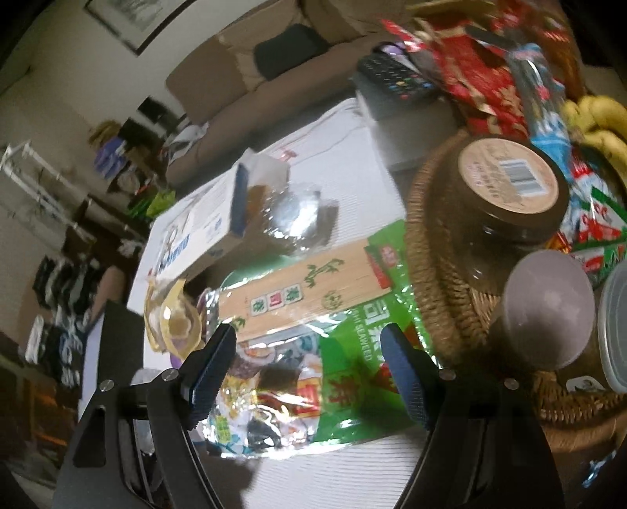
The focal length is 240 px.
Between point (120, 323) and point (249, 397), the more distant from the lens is point (120, 323).
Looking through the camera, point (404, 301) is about nine inches away.
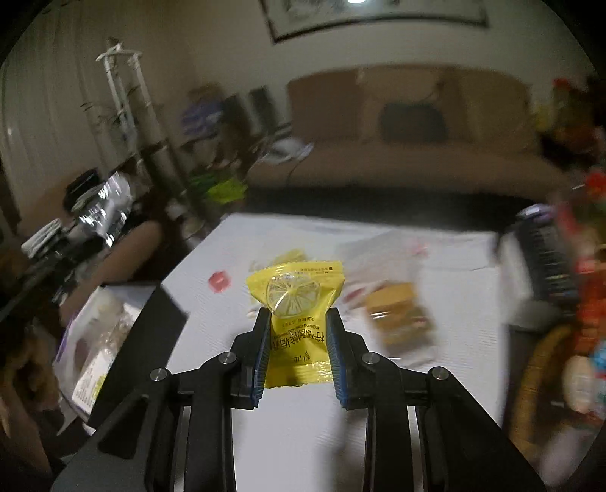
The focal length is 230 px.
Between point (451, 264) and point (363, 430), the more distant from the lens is point (451, 264).
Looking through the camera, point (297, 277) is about five inches away.
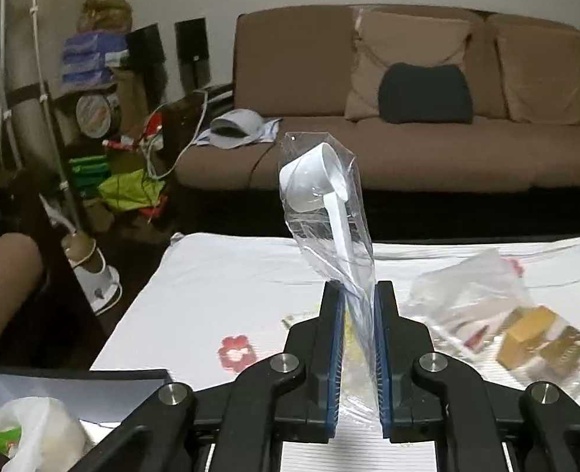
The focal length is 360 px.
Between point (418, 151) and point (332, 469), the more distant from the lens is point (418, 151).
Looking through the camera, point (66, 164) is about forty-eight inches away.
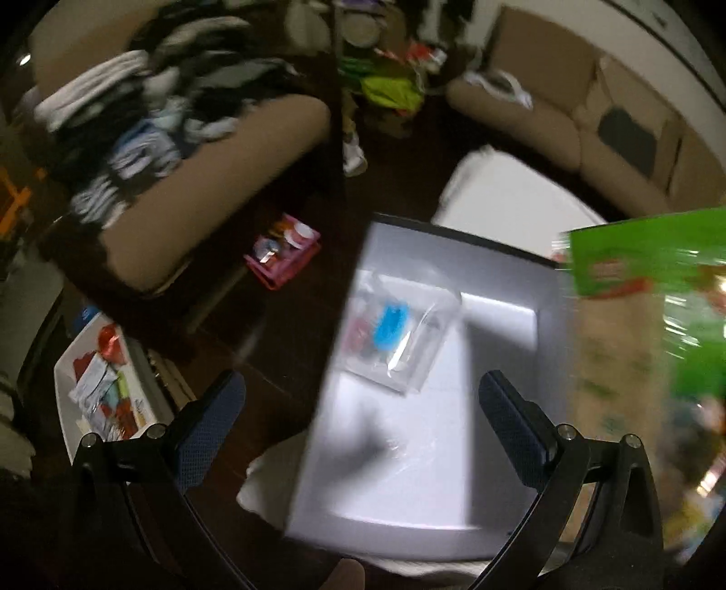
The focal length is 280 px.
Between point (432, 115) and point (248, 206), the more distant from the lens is point (432, 115).
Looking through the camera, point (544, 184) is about twenty-one inches away.
